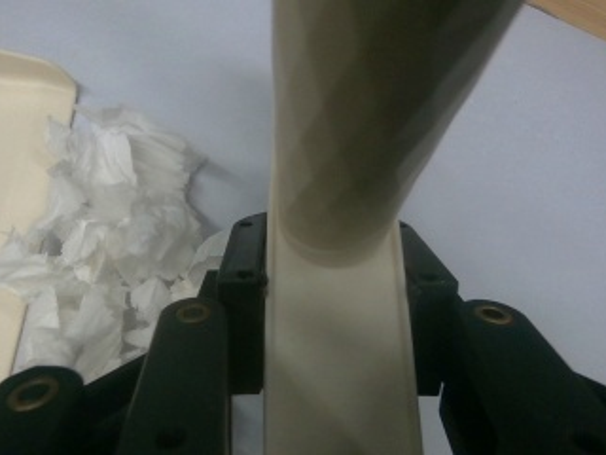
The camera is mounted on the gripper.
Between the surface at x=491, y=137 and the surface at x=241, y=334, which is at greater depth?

the surface at x=491, y=137

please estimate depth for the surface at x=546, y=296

around 188 millimeters

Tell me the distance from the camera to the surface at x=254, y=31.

around 219 millimeters

